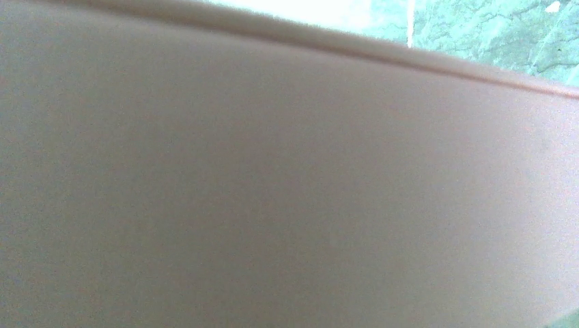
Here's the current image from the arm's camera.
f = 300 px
Prompt: Please give distance of the spot at pixel (515, 63) from the spot at pixel (82, 299). [inches] Roughly is fine. Leave out the unit.
Response: 7

Prompt: Roughly how far is the spot at pixel (464, 308) from the spot at pixel (525, 65) in the actual scene in inches? Roughly is fine. Leave out the unit.
Response: 6

Prompt: how far away is the spot at pixel (471, 20) from the camera in this shot
[inches] Roughly is fine. Leave out the unit.
Response: 6

Prompt: please estimate depth for the spot at pixel (509, 22)
[inches] Roughly is fine. Leave out the unit.
Response: 5

Prompt: Which is at less depth: the spot at pixel (464, 308) or the spot at pixel (540, 20)?
Response: spot at pixel (464, 308)

